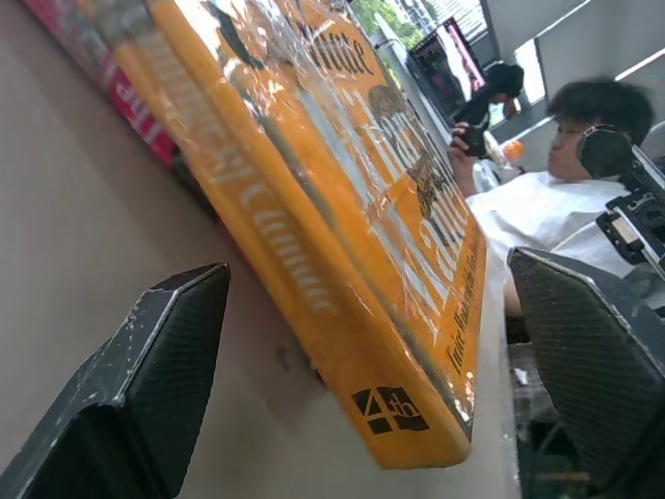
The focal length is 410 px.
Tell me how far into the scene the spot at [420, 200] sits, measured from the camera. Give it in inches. 6.3 in.
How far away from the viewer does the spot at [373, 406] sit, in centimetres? 9.6 cm.
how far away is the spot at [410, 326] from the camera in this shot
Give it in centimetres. 9.8 cm.
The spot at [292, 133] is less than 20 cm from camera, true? Yes.
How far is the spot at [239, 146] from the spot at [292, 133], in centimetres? 1.5 cm.
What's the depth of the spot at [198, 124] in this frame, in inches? 3.4 in.
